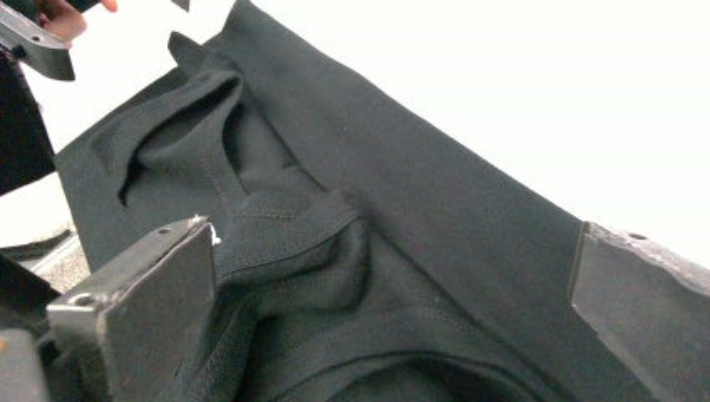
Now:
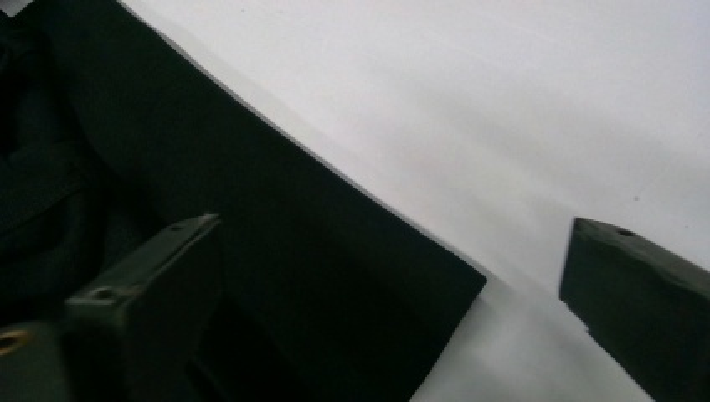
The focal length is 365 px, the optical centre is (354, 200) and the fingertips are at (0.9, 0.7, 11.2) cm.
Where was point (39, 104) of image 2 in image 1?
[263, 131]
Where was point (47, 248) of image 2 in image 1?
[330, 268]
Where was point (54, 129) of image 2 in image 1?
[282, 155]
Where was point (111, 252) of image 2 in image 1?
[381, 276]
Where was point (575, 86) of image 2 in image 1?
out of view
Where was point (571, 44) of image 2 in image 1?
out of view
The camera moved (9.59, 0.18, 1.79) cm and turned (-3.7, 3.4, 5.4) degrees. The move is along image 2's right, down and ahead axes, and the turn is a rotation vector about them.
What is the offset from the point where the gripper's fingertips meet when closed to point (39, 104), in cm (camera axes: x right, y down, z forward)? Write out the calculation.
Match in image 1: (263, 131)
Lens distortion: small
Without the rotation = (263, 131) rotated by (3.7, -3.4, -5.4) degrees = (231, 115)
Shift in x = 231 - 39 = 192 px
Pixels from centre = 231 - 354 = -123 px
Depth = (focal length * move right - pixels from centre * move ahead) / shift = (365 * 9.59 - (-123) * 1.79) / 192 = (3500.35 - (-220.17)) / 192 = 3720.52 / 192 = 19.4 cm
Right of the camera: about -16.9 cm
Down from the camera: about -5.2 cm
Offset = (right, down, depth) - fingertips = (-16.9, -5.2, 19.4) - (0.9, 0.7, 11.2) = (-17.8, -5.9, 8.2) cm
Between the fingers? no
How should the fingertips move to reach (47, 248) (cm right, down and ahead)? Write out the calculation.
Match in image 1: (330, 268)
Lens distortion: small
Without the rotation = (330, 268) rotated by (3.7, -3.4, -5.4) degrees = (314, 247)
Shift in x = 314 - 47 = 267 px
Pixels from centre = 314 - 354 = -40 px
Depth = (focal length * move right - pixels from centre * move ahead) / shift = (365 * 9.59 - (-40) * 1.79) / 267 = (3500.35 - (-71.6)) / 267 = 3571.95 / 267 = 13.4 cm
Right of the camera = (x - centre x) * depth / focal length = (47 - 354) * 13.4 / 365 = -11.3 cm
Down from the camera = (y - centre y) * depth / focal length = (248 - 200) * 13.4 / 365 = 1.8 cm
Offset = (right, down, depth) - fingertips = (-11.3, 1.8, 13.4) - (0.9, 0.7, 11.2) = (-12.2, 1.1, 2.2) cm
Between the fingers? no
